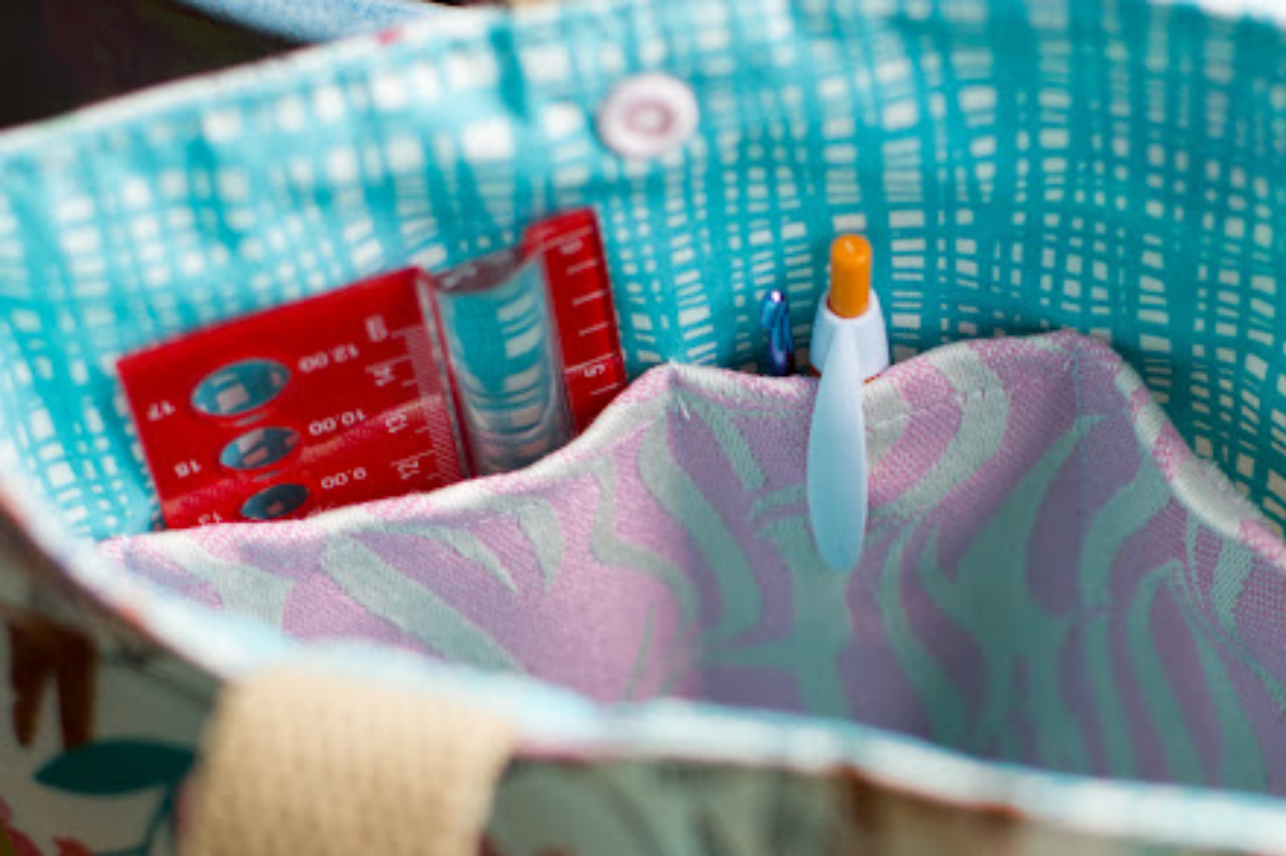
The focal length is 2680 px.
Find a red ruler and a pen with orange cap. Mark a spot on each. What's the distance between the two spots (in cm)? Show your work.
Red ruler: pixel (346, 392), depth ≈ 39.8 cm
Pen with orange cap: pixel (843, 404), depth ≈ 40.6 cm
Offset across the image ≈ 7.3 cm
Depth offset = 40.6 − 39.8 = 0.8 cm
Total distance = √(offset across the image² + depth offset²) = √(7.3² + 0.8²) = 7.3 cm
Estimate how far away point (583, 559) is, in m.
0.422
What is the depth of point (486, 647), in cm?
42.5
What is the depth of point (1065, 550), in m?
0.439
